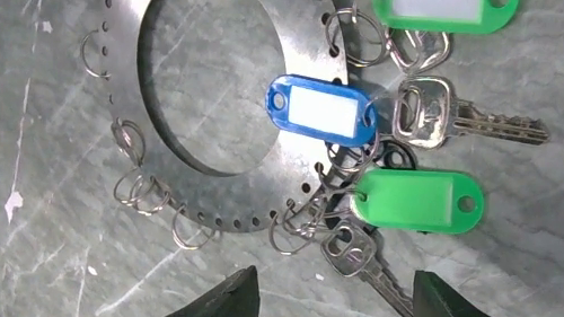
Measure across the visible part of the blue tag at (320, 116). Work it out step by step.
Physical span ≈ 2.1 cm
Endpoints: (315, 137), (328, 83)
Span in pixels = √((328 - 315)² + (137 - 83)²) = 56 px
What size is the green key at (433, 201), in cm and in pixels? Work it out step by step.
Physical span ≈ 4.8 cm
Endpoints: (354, 198), (483, 204)
Span in pixels = √((483 - 354)² + (204 - 198)²) = 129 px
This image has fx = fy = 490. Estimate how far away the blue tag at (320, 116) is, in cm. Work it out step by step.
Depth = focal length · physical span / span in pixels = 490 · 2.1 / 56 = 18.4 cm
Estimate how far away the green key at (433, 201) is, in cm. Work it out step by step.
Depth = focal length · physical span / span in pixels = 490 · 4.8 / 129 = 18.2 cm
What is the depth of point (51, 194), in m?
0.30
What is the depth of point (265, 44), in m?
0.20
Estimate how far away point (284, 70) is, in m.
0.20
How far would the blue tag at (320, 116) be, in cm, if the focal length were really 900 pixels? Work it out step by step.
Depth = focal length · physical span / span in pixels = 900 · 2.1 / 56 = 33.8 cm
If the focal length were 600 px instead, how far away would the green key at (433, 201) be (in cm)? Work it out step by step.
Depth = focal length · physical span / span in pixels = 600 · 4.8 / 129 = 22.3 cm
